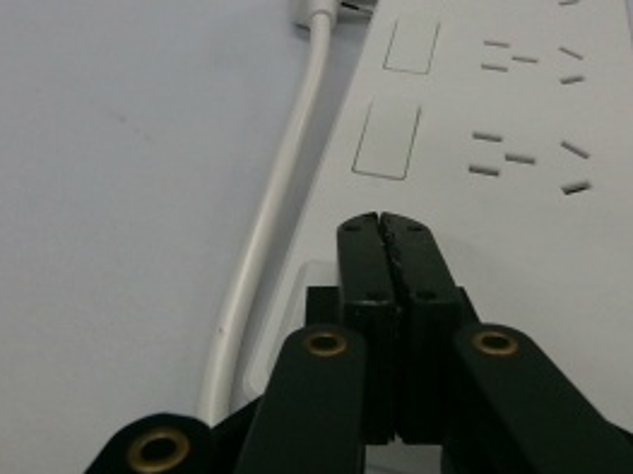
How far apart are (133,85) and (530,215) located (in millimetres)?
152

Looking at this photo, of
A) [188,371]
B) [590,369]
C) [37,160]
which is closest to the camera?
[590,369]

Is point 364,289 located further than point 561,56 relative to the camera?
No

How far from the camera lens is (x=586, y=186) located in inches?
5.15

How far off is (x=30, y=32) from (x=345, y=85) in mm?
140

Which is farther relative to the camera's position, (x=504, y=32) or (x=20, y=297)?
(x=504, y=32)

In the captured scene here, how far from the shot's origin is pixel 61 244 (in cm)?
15.6

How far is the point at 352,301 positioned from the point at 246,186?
0.098m

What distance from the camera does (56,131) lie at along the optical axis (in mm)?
186

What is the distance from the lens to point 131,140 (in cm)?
18.2

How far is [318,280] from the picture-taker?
98mm

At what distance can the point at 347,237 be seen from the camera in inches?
3.78

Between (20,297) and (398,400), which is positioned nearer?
(398,400)

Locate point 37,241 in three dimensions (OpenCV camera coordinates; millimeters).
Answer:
(-83, 1, 158)

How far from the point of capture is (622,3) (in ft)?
0.580

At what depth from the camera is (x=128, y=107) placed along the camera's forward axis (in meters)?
0.192

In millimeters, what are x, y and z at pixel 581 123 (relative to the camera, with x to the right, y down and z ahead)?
(74, -32, 142)

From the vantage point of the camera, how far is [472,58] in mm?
161

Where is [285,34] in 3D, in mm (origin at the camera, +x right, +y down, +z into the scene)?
(-13, -84, 216)

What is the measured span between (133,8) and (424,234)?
200 millimetres

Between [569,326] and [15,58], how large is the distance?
223mm

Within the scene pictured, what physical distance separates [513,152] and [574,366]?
5.9 cm

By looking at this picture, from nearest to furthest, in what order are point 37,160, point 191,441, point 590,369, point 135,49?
1. point 191,441
2. point 590,369
3. point 37,160
4. point 135,49
